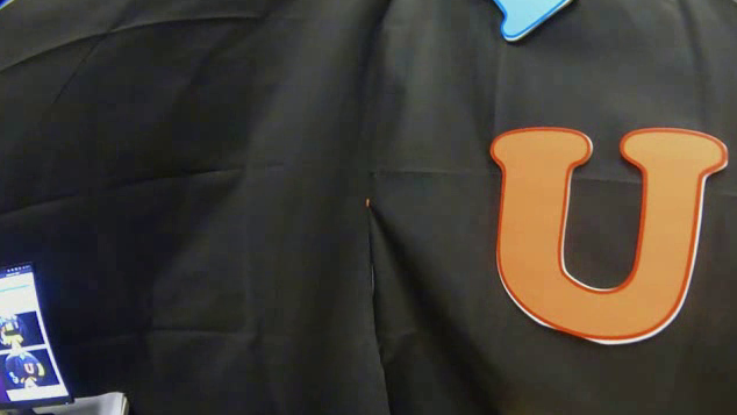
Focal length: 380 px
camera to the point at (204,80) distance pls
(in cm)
The depth is 61.8 cm.
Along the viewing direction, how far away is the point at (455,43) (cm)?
It's 57.5 cm away.
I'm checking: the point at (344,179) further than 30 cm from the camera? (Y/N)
Y.
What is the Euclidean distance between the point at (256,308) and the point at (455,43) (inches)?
Roughly 25.0 in.
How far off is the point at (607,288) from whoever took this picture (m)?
That's 0.350 m.
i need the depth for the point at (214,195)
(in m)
Depth: 0.638 m.
